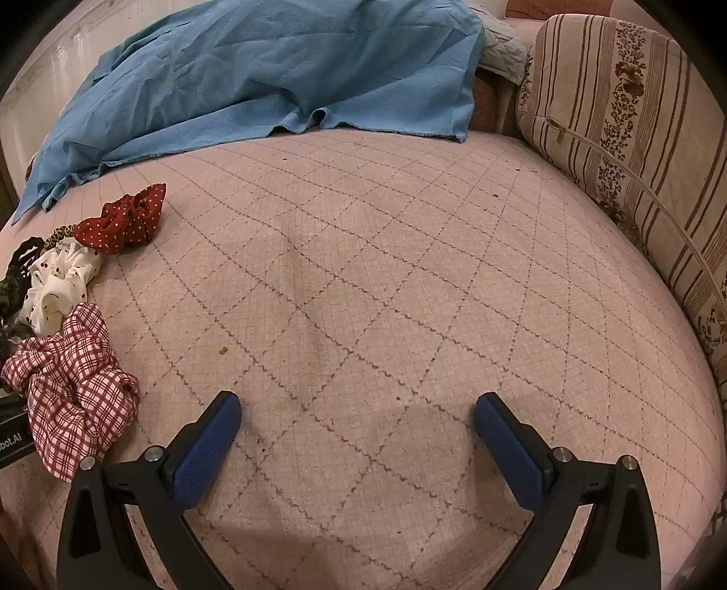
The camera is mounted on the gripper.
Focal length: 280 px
Input: For the surface at <543, 361> and the surface at <403, 491>, which is farther from the camera?
Output: The surface at <543, 361>.
Input: Estimate how far from the lens the surface at <496, 356> is. Measure in cm.
Output: 12.6 centimetres.
Input: How far does the camera sit from the surface at <537, 304>? Measure in cm.
Output: 14.8 centimetres.
Input: The surface at <336, 229> — depth? Measure in cm.
Output: 18.0 centimetres.
Input: Which one's nearer, the surface at <505, 197> or the surface at <257, 286>?
Output: The surface at <257, 286>.
